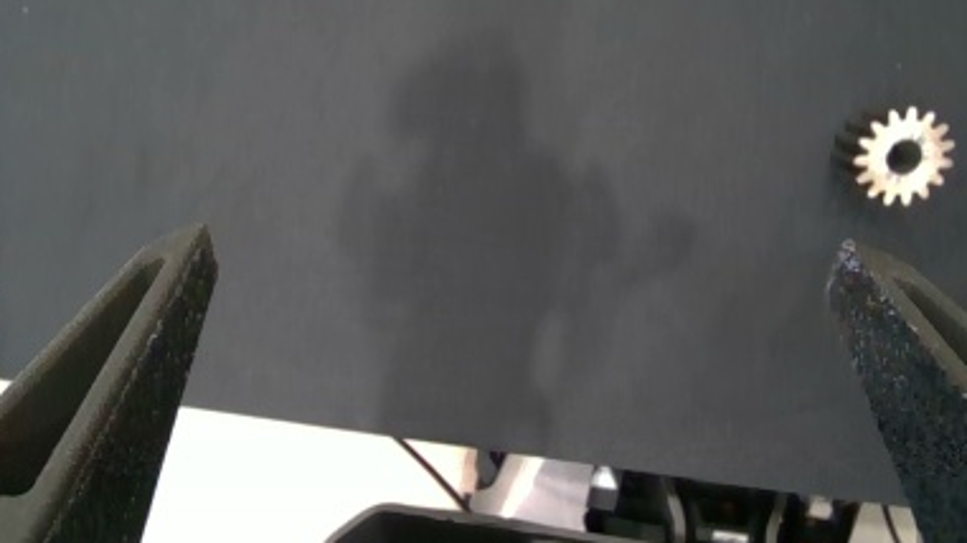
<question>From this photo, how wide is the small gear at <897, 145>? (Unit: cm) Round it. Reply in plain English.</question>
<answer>Measured across, the small gear at <897, 145> comes to 4 centimeters.</answer>
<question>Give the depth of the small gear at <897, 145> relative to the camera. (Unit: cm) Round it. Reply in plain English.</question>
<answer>The camera sees the small gear at <897, 145> at a depth of 36 centimeters.</answer>
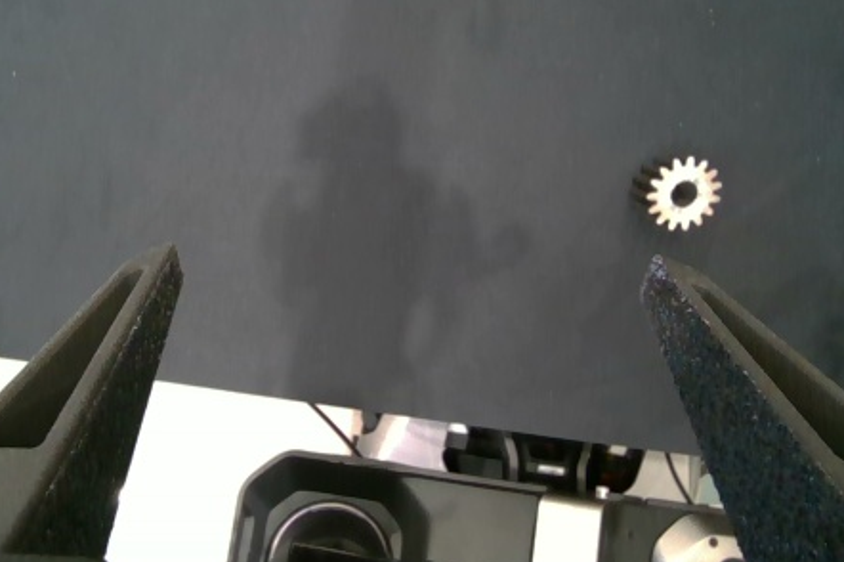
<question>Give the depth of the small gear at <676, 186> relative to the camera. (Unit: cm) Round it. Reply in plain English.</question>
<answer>The camera sees the small gear at <676, 186> at a depth of 36 centimeters.</answer>
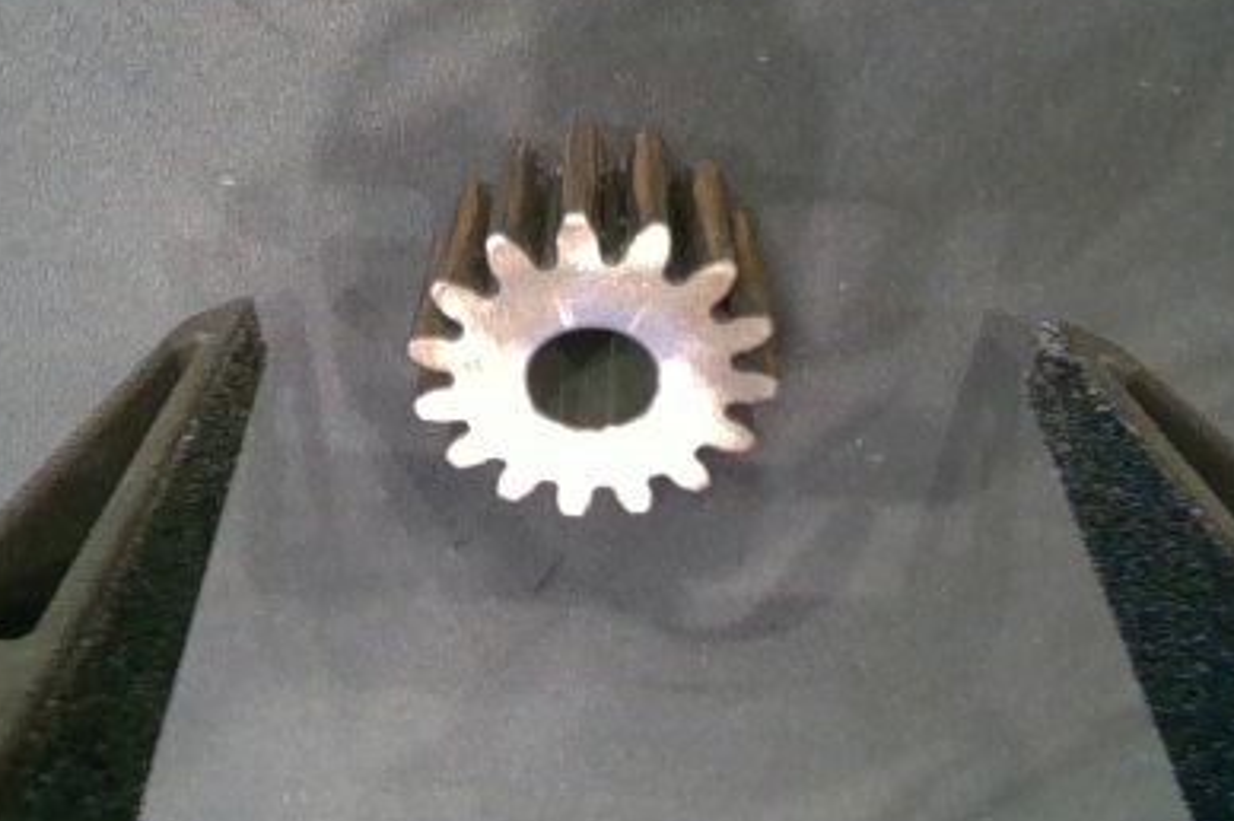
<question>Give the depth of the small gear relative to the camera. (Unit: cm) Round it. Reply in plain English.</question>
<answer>The camera sees the small gear at a depth of 12 centimeters.</answer>
